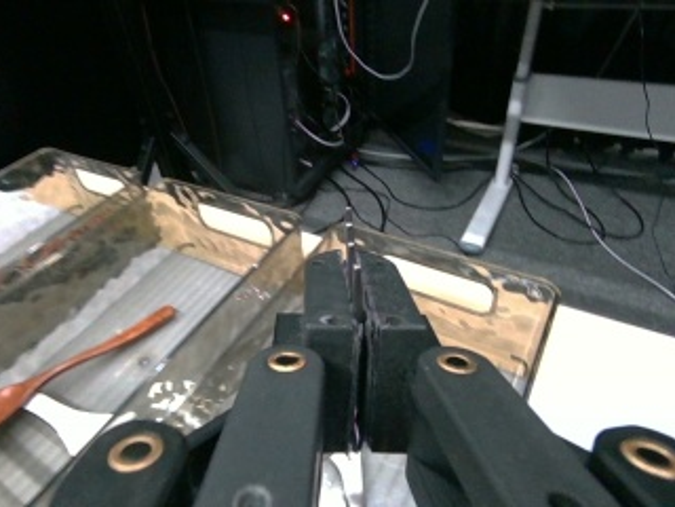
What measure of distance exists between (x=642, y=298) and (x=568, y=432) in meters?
1.13

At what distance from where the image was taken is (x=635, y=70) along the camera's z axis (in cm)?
152.6

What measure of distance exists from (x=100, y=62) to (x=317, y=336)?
4.657 feet

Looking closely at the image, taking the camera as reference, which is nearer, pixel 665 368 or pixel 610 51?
pixel 665 368

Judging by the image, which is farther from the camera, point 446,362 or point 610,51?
point 610,51

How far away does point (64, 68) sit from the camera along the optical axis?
110.0 centimetres

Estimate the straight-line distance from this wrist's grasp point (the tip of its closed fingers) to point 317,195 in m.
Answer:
1.59

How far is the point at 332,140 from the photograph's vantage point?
1.68m

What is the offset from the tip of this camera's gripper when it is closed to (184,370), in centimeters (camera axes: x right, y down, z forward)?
(-8.9, 6.2, 15.0)

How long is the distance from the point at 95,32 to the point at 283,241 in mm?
1206

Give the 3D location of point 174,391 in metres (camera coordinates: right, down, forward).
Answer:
(-0.094, 0.080, 0.257)

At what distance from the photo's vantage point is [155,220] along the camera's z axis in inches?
16.82

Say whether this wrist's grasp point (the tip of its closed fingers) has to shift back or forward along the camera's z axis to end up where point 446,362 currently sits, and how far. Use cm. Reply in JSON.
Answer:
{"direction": "back", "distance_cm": 4.1}

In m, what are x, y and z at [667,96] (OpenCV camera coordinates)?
(0.901, -0.431, 1.330)

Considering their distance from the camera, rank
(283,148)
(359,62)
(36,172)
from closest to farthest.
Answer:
1. (36,172)
2. (283,148)
3. (359,62)

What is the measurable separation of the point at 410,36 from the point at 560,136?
0.73m

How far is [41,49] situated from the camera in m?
1.03

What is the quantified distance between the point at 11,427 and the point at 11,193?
26.3 cm

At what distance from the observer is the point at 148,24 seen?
1.29 metres

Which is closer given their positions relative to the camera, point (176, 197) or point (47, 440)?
point (47, 440)

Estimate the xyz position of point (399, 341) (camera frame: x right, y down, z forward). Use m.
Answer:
(0.010, 0.014, 0.076)

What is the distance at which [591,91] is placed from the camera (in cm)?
137.0

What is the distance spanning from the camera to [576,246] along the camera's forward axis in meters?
1.39

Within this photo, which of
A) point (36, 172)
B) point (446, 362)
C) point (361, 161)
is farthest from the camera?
point (361, 161)

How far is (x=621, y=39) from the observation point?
4.858ft

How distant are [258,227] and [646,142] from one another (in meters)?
1.79

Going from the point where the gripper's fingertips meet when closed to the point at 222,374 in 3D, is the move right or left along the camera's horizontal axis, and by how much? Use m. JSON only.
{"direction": "left", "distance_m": 0.066}
